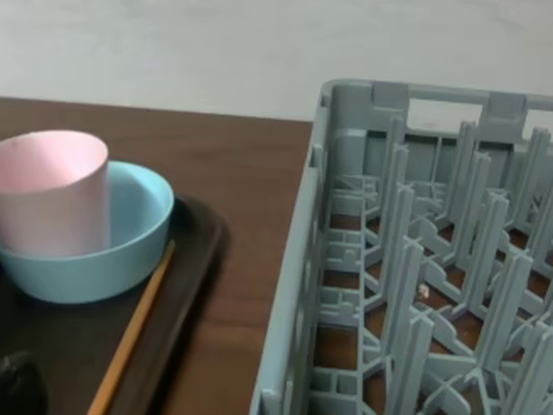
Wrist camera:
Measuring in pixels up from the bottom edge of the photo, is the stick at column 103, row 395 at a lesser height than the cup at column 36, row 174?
yes
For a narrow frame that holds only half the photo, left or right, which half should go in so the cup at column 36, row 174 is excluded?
right
